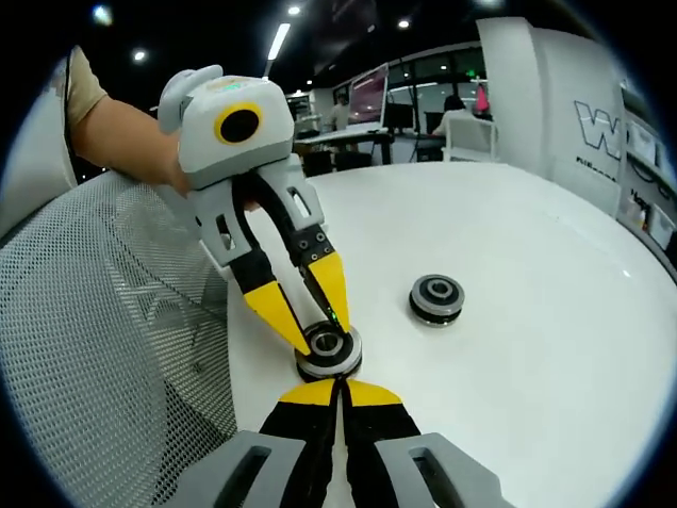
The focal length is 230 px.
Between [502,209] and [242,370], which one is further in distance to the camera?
[502,209]

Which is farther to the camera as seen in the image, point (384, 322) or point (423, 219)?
point (423, 219)

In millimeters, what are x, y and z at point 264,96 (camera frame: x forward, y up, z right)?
(89, 80, -37)

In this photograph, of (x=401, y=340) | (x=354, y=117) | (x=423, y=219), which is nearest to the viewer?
(x=401, y=340)

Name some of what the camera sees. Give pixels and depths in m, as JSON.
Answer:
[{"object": "metal wheel", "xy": [327, 349], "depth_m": 0.125}]

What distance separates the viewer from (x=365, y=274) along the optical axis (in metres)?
0.211

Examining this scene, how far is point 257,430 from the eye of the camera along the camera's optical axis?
0.094m

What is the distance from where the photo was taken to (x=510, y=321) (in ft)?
0.459

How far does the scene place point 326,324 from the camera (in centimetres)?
14.2

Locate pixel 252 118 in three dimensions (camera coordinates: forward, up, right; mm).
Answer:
(93, 69, -43)

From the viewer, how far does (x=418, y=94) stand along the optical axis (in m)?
2.921

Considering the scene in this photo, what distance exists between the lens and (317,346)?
0.416 feet

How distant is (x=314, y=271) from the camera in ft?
0.428

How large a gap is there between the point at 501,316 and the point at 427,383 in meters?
0.092

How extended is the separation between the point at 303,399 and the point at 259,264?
76mm

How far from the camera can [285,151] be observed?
125 millimetres

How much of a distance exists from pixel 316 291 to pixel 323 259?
0.022m

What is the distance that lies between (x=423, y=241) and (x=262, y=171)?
0.196 meters
